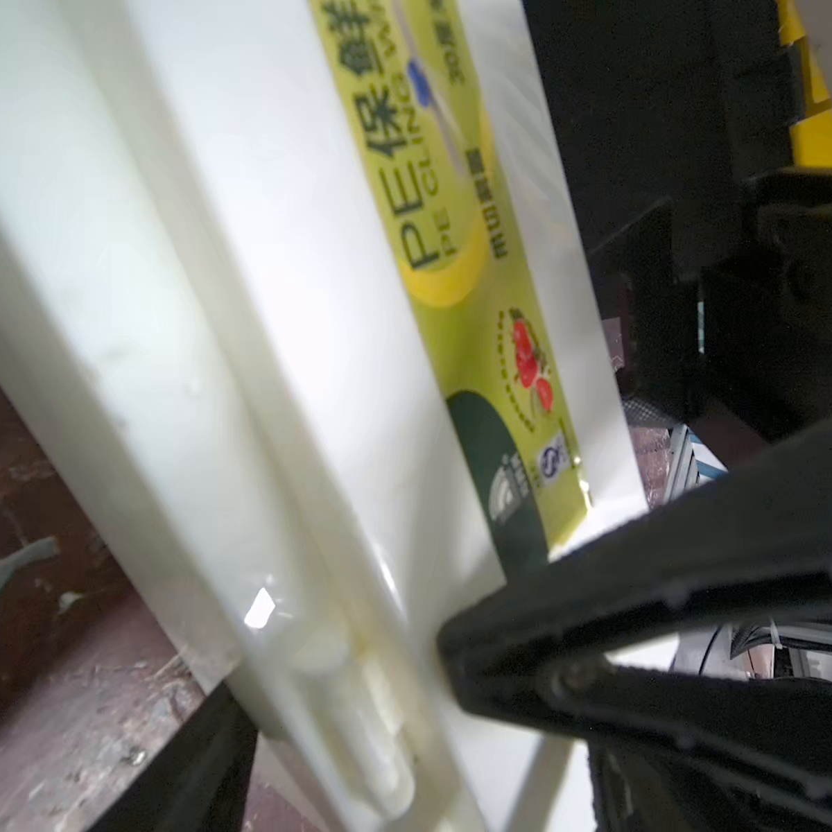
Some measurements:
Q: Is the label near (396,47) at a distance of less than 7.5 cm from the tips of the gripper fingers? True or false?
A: False
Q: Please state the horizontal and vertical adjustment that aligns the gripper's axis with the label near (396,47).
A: 0.3 cm left, 10.2 cm up
